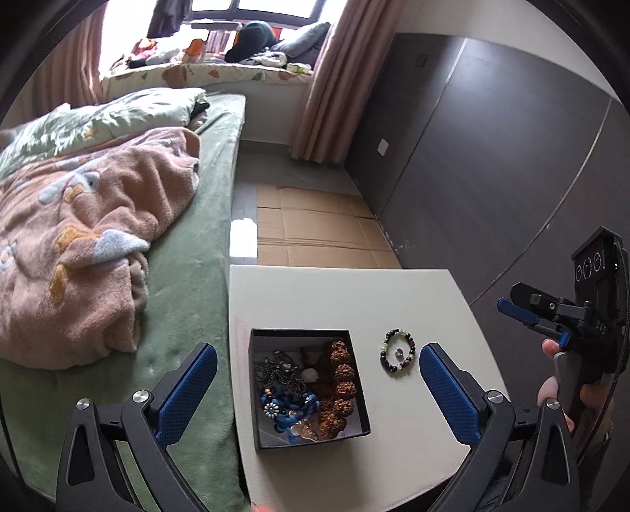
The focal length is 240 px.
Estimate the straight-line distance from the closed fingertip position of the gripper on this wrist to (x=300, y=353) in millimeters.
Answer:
157

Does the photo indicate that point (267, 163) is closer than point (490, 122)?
No

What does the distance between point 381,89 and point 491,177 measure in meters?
1.04

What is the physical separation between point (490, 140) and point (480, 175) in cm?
14.7

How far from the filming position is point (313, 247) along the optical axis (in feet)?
3.50

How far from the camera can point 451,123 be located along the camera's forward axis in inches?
30.12

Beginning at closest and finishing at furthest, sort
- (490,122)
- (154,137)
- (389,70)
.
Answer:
(154,137)
(490,122)
(389,70)

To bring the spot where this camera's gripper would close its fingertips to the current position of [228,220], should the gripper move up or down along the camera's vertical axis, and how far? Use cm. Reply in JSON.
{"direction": "up", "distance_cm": 13.6}

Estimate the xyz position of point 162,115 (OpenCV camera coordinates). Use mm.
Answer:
(-445, -454, 479)

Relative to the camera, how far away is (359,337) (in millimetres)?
320

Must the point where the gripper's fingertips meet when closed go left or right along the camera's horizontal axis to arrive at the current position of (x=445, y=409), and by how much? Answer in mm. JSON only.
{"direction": "right", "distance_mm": 52}

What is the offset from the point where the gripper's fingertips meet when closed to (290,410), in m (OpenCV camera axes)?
(-0.025, 0.095, 0.075)

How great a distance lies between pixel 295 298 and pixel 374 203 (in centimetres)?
120.1

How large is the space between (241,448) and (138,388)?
0.420 ft

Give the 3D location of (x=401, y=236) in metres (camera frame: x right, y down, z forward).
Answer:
(0.423, -0.184, 1.147)

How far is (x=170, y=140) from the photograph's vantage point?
1.354 feet

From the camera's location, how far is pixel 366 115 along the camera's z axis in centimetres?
140.2

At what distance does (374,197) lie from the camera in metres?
1.38

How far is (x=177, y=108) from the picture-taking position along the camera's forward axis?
51.4 cm

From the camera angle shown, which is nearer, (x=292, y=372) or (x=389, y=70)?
(x=292, y=372)

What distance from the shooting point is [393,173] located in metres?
1.19

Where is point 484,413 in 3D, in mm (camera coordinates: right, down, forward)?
(56, 46, 56)

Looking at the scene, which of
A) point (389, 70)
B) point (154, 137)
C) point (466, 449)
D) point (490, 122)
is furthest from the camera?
point (389, 70)

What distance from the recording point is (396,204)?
1180 mm

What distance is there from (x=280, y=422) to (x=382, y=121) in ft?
5.11

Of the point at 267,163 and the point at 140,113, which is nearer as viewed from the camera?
the point at 140,113

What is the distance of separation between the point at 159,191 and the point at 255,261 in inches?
23.99
